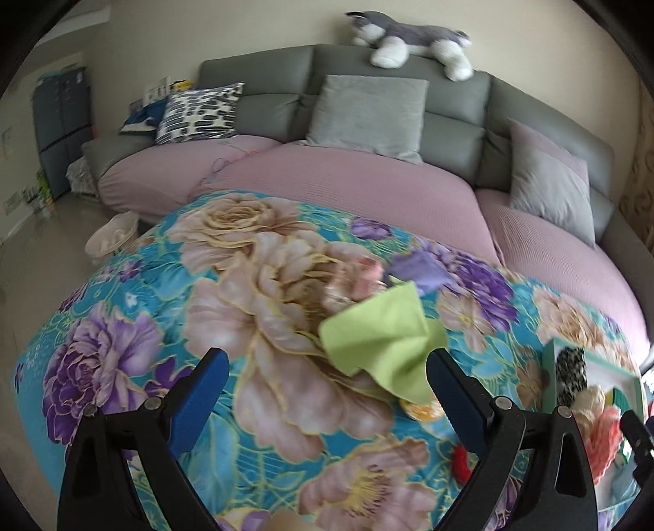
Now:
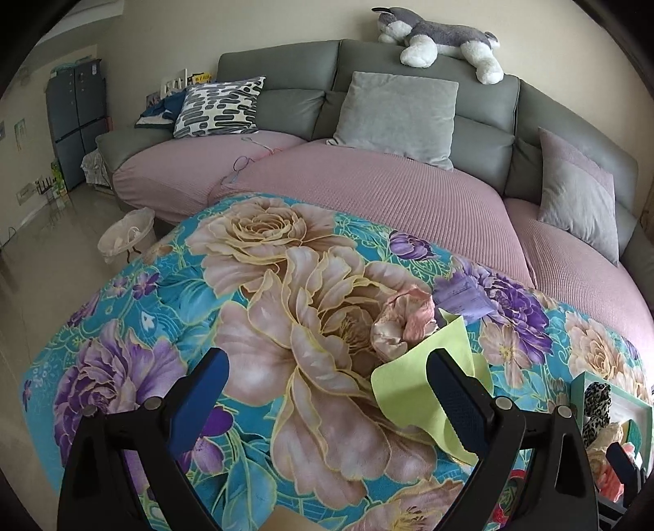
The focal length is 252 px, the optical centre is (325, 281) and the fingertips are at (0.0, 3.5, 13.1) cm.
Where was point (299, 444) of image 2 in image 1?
[260, 399]
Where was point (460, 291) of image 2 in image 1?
[415, 263]
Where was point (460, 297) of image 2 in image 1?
[414, 269]
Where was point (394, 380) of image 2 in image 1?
[344, 335]
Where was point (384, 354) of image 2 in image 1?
[333, 311]
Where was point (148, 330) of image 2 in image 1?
[131, 307]
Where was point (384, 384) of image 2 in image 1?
[333, 337]
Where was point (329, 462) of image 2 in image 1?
[287, 416]
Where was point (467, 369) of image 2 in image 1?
[421, 329]
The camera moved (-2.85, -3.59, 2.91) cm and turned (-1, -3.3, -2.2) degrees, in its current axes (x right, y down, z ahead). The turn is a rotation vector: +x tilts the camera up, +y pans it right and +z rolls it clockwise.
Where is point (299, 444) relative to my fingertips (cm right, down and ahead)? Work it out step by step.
Match in image 1: (260, 399)
Lens distortion: too large to triangulate
Estimated depth ≈ 17.4 cm
Right of the camera ≈ -2.1 cm
Down from the camera ≈ 13.3 cm
From the fingertips = (right, down, depth) - fingertips = (-2.1, 13.3, 17.4) - (0.0, 3.5, 13.1) = (-2.1, 9.8, 4.3) cm
Would the fingertips close on that exact spot? no
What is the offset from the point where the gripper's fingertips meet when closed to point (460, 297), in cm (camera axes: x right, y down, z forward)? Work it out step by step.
Match in image 1: (414, 269)
Lens distortion: too large to triangulate
Estimated depth ≈ 26.8 cm
Right of the camera ≈ 15.9 cm
Down from the camera ≈ 2.0 cm
From the fingertips = (right, down, depth) - fingertips = (15.9, 2.0, 26.8) - (0.0, 3.5, 13.1) = (15.9, -1.5, 13.7) cm
Would the fingertips close on that exact spot? no
